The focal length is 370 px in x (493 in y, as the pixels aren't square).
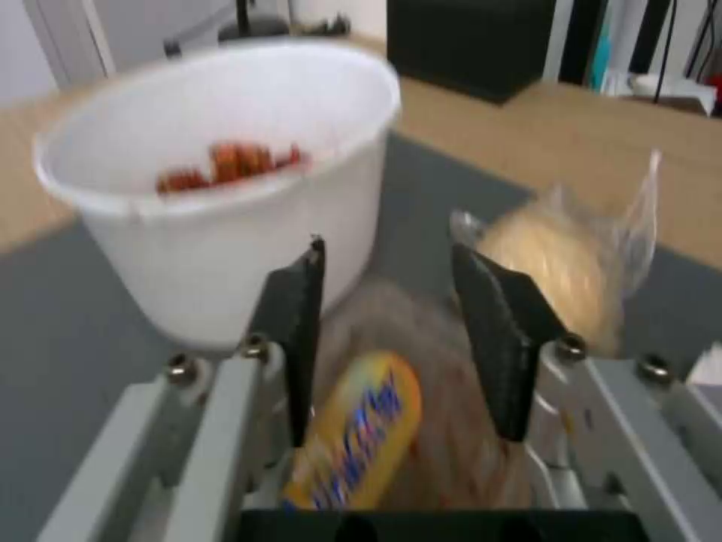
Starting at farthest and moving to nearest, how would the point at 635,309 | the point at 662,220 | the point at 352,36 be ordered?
the point at 352,36, the point at 662,220, the point at 635,309

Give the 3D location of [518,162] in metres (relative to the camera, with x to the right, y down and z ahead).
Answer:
(0.161, -0.081, 0.375)

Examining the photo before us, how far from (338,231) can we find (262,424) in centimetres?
15.6

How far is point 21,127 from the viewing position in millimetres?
564

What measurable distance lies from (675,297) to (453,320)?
0.483 ft

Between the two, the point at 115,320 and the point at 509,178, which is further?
the point at 509,178

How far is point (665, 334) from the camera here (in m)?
0.222

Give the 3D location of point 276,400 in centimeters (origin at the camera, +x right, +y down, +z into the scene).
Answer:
(-1.8, 2.1, 7.8)

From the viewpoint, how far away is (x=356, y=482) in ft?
0.483

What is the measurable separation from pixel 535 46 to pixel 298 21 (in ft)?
1.995

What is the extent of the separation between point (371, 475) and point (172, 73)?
30.9 cm

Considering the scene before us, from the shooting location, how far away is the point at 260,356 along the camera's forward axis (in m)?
0.078

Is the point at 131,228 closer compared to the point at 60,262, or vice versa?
the point at 131,228

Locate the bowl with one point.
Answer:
[217, 187]

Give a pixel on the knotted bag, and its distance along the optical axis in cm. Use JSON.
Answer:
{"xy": [556, 263], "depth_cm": 19.3}

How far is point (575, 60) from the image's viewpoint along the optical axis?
636mm

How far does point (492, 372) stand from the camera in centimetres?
10.0

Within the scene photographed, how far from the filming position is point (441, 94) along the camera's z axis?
519 millimetres

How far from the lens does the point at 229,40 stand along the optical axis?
2.443 feet
